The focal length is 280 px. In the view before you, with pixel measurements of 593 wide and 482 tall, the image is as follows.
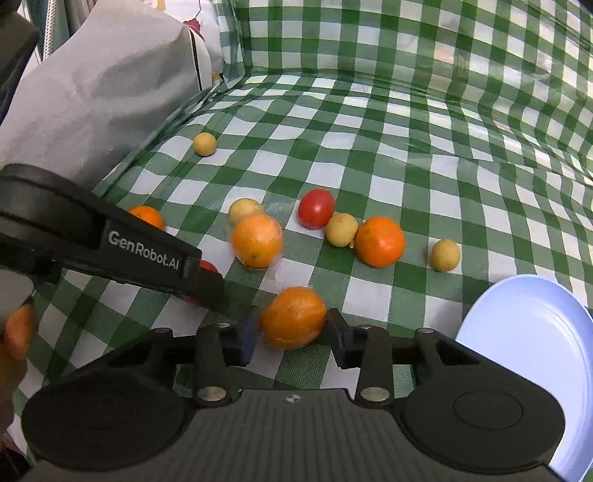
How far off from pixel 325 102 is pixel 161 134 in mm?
230

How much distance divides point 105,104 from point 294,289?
0.286m

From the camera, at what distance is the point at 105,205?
0.067 m

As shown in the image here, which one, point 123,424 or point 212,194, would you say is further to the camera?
point 212,194

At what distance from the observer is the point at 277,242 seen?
19.4 cm

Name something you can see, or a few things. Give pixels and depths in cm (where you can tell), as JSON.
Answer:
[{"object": "light blue plate", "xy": [526, 349]}, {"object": "grey fabric", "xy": [96, 93], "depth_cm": 20.6}]

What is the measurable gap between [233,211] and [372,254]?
114 mm

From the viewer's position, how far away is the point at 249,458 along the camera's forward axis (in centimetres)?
3.8

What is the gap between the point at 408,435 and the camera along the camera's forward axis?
4.3 cm

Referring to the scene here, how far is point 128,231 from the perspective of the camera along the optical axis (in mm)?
76

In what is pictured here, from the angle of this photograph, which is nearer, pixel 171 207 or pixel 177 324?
pixel 177 324

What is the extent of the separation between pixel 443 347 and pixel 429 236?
6.64 inches

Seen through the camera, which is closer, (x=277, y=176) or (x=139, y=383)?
(x=139, y=383)

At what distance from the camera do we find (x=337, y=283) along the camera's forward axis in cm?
20.4

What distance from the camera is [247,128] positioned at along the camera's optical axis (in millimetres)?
317

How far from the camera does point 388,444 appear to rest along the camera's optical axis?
41 millimetres

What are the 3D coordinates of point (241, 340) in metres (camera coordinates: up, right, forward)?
(-0.033, -0.019, 0.095)

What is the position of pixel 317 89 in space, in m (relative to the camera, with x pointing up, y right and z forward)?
(0.251, 0.036, 0.386)
